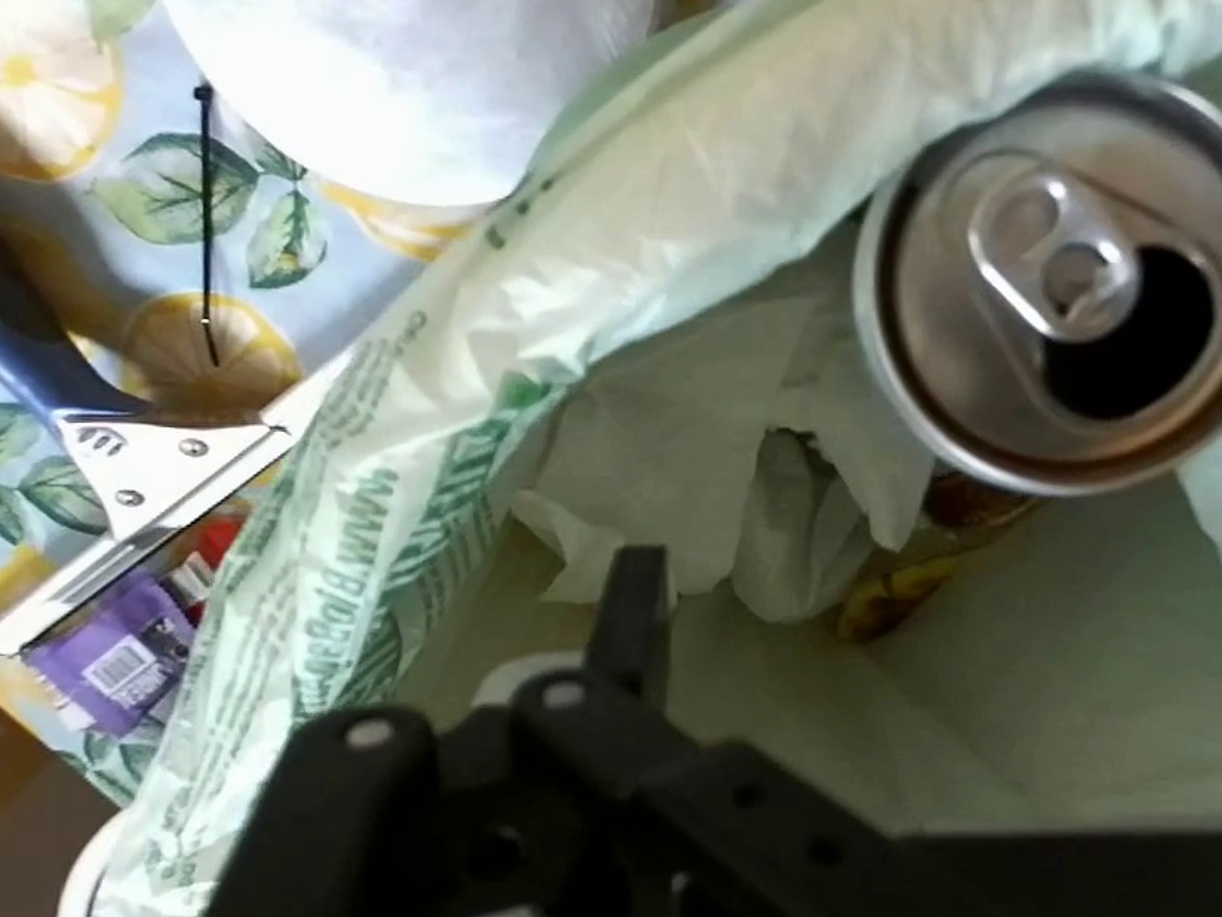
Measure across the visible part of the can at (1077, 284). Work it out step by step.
Physical span ≈ 5.1 cm
Edges: (994, 120), (1170, 468)
Apparent span = √((1170 − 994)² + (468 − 120)²) = 390 px
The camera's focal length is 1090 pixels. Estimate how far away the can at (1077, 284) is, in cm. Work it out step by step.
Depth = focal length × physical span ÷ apparent span = 1090 × 5.1 ÷ 390 = 14.3 cm
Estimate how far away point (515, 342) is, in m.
0.147
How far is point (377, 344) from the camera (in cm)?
15.9
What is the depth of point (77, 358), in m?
0.382
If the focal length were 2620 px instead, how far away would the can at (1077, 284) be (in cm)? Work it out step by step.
Depth = focal length × physical span ÷ apparent span = 2620 × 5.1 ÷ 390 = 34.3 cm
